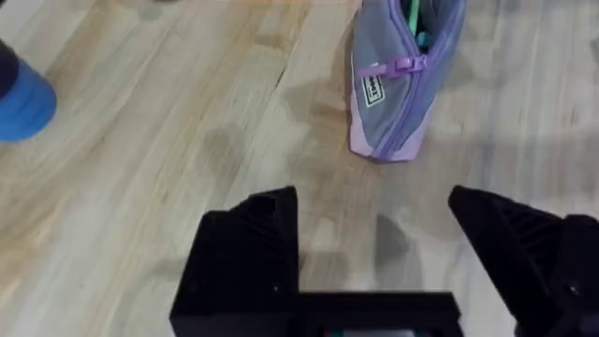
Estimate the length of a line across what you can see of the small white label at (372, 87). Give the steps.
Real span: about 2.7 cm
Edge pixels: (370, 76), (376, 103)
Span in pixels = sqrt((376 - 370)^2 + (103 - 76)^2) = 28 px
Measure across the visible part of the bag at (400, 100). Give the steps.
Real span: about 12.5 cm
Edge pixels: (393, 161), (409, 28)
Span in pixels = sqrt((409 - 393)^2 + (161 - 28)^2) = 134 px
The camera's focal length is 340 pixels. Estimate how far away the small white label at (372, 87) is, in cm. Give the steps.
Depth = focal length * real span / span in pixels = 340 * 2.7 / 28 = 32.8 cm
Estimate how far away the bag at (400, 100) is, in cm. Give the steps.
Depth = focal length * real span / span in pixels = 340 * 12.5 / 134 = 31.7 cm
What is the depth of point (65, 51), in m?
0.37
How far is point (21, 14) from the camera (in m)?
0.38
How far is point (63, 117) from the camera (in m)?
0.34
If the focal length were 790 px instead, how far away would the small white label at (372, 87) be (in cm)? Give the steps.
Depth = focal length * real span / span in pixels = 790 * 2.7 / 28 = 76.2 cm
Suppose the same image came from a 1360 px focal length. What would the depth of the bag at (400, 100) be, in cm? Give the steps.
Depth = focal length * real span / span in pixels = 1360 * 12.5 / 134 = 126.9 cm
